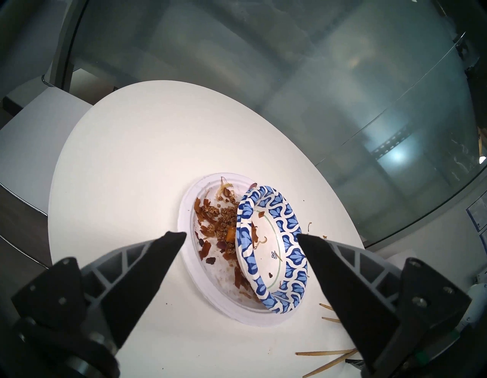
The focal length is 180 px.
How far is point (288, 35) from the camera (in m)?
0.65
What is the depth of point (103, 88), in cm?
82.3
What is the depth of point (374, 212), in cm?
138.1
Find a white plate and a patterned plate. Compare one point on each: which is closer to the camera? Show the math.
White plate: pixel (208, 277), depth ≈ 21.9 cm
Patterned plate: pixel (273, 263), depth ≈ 30.9 cm
Compare the depths: 21.9 < 30.9
Closer: white plate
